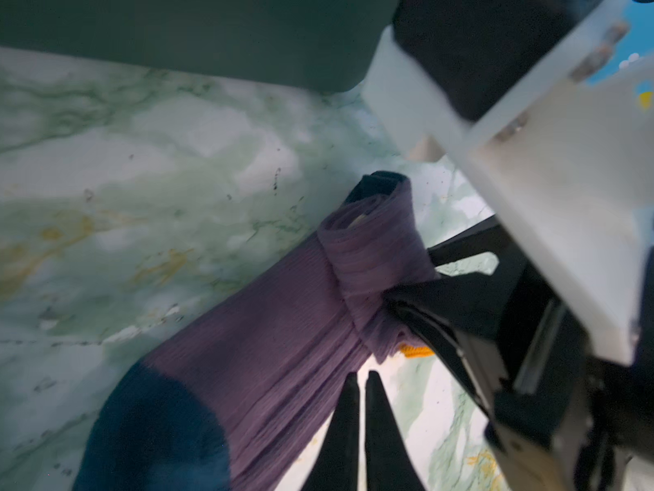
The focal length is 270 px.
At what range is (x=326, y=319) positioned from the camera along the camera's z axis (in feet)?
0.498

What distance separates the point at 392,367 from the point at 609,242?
14.3 cm

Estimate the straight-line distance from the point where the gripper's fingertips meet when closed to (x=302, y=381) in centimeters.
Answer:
5.6

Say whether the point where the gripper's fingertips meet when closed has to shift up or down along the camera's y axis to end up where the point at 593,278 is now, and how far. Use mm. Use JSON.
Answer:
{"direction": "up", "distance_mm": 38}

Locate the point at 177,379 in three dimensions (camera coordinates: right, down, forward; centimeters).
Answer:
(-5.9, 5.0, 12.2)

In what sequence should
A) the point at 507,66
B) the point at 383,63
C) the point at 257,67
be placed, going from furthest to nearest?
1. the point at 257,67
2. the point at 383,63
3. the point at 507,66

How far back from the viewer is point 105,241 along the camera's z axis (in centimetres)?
12.0

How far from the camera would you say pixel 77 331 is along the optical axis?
4.55 inches

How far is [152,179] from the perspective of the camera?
0.128 metres

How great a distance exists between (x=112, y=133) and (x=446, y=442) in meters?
0.259

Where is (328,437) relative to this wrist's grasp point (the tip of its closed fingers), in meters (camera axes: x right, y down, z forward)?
(-0.010, -0.002, -0.028)

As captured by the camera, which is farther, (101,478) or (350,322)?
(350,322)

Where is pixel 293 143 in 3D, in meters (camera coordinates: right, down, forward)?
(-0.018, -0.055, 0.157)

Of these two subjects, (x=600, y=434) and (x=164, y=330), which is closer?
(x=600, y=434)

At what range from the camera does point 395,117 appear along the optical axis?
0.071 meters

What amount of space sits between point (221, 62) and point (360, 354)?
158 millimetres

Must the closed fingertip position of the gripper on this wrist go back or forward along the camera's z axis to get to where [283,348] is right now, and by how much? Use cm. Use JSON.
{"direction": "forward", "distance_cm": 4.4}

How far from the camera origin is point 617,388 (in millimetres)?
59

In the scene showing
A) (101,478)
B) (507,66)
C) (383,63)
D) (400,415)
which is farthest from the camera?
(400,415)

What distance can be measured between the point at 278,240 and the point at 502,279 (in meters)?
0.107

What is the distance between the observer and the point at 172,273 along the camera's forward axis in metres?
0.129

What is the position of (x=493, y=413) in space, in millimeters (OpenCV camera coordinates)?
(37, 35, 59)

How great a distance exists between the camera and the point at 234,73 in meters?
0.138

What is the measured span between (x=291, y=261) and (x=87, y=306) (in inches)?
3.09

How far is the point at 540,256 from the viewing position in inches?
2.24
